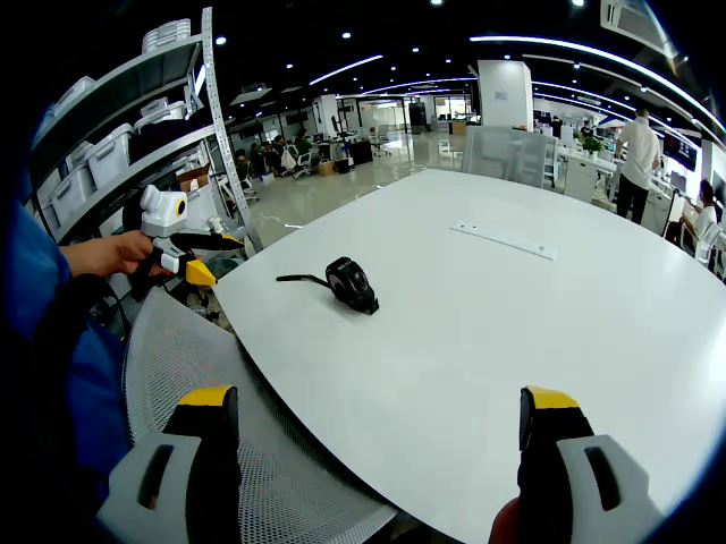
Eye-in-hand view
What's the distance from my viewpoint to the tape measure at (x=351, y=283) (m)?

I'd say 0.417m.

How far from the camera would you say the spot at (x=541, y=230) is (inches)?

Roughly 22.2in from the viewpoint.

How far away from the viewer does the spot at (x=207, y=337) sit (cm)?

Approximately 33.0cm.

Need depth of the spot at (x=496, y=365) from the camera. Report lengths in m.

Depth: 0.302m.

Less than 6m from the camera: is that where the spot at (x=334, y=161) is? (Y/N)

Y

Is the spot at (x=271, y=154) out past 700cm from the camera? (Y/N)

N

